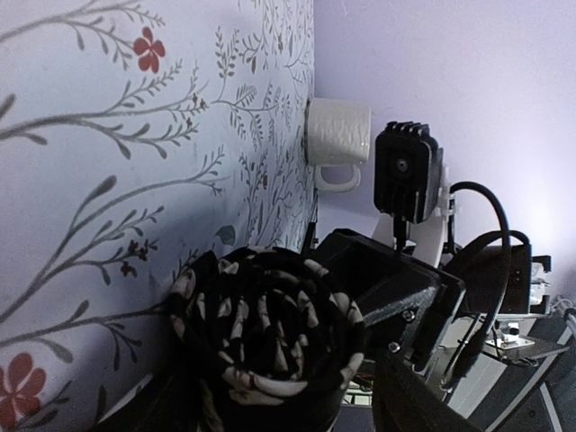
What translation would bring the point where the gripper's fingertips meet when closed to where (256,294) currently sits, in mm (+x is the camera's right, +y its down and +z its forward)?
(-10, -23, 9)

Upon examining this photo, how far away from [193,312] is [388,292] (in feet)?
0.32

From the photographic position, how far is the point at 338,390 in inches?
2.94

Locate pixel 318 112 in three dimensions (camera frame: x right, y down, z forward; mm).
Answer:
(43, -131, 387)

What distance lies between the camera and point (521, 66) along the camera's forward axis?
16.86 inches

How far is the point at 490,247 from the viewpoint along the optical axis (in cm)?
20.9

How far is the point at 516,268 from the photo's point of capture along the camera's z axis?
0.18 metres

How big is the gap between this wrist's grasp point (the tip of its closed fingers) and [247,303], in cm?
2.5

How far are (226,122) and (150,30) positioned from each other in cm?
6.6

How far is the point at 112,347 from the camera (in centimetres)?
6.6

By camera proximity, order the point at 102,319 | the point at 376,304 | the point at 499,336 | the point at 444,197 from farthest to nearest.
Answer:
the point at 499,336
the point at 444,197
the point at 376,304
the point at 102,319

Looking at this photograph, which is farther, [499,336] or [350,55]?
[499,336]

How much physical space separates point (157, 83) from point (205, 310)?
0.07 meters

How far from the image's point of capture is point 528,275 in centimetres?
17.1

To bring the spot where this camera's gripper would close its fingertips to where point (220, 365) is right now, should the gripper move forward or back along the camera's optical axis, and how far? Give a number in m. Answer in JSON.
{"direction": "back", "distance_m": 0.021}

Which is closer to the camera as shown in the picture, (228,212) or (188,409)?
(188,409)

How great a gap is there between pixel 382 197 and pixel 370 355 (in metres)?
0.09

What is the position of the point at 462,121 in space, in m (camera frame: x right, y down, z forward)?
(0.340, -0.174, 0.506)

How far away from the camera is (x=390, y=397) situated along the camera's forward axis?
0.245 ft

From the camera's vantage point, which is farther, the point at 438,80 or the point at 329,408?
the point at 438,80

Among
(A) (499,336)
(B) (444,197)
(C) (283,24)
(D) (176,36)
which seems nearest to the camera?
(D) (176,36)

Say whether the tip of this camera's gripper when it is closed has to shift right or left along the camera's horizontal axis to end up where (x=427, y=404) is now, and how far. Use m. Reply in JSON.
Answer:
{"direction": "right", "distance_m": 0.034}

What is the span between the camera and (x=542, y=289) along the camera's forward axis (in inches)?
13.10

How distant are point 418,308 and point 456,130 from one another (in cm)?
49.4

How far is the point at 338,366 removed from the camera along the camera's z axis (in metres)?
0.08

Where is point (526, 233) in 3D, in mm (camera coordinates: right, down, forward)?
(557, 50, 556)

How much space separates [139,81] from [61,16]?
0.03m
